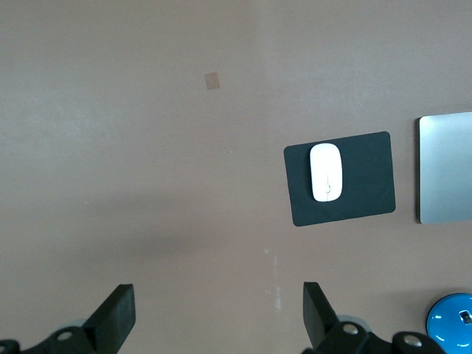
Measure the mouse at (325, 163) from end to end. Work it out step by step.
Physical size ≈ 11.3 cm
Opposite edges: (325, 143), (325, 201)
Size in the image = 201 − 143 = 58 px
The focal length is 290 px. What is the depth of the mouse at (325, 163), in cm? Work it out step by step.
Distance = focal length × physical size ÷ size in the image = 290 × 11.3 ÷ 58 = 56.5 cm
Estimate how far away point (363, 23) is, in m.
0.515
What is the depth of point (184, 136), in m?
0.547
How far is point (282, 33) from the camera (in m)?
0.517
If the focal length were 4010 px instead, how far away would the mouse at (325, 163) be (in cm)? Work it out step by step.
Distance = focal length × physical size ÷ size in the image = 4010 × 11.3 ÷ 58 = 781.3 cm
